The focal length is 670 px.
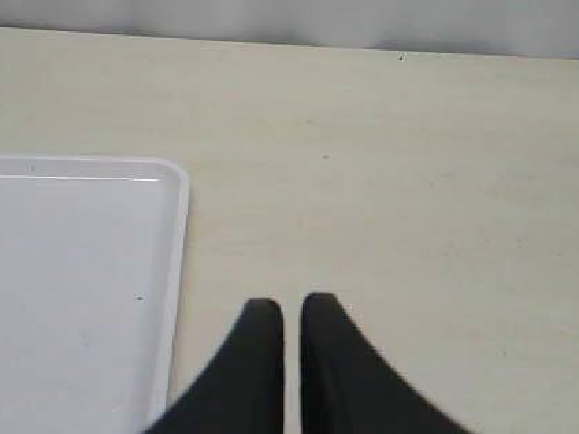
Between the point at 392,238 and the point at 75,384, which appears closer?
the point at 75,384

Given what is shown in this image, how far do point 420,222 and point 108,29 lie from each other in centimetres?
40.4

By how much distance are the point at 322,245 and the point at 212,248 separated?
0.230 feet

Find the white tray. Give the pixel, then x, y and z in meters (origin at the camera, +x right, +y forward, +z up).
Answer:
(6, 325), at (-0.152, 0.361, -0.058)

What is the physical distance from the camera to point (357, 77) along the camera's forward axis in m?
0.633

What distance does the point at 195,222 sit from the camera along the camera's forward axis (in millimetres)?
443

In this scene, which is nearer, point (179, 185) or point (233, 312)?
point (233, 312)

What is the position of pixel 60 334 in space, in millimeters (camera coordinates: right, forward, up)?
(-122, 359, -63)

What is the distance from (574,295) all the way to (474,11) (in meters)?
0.338

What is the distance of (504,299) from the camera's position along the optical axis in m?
0.407

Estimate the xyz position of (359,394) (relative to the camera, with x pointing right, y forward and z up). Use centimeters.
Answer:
(0.8, 8.2, -2.1)

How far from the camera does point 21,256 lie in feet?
1.327

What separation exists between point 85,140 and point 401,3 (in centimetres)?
33.0

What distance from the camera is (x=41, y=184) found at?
463mm

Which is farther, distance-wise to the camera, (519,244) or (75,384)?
(519,244)

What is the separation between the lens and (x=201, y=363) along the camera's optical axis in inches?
13.80

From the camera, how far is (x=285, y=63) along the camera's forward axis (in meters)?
0.648

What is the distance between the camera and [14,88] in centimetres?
57.2
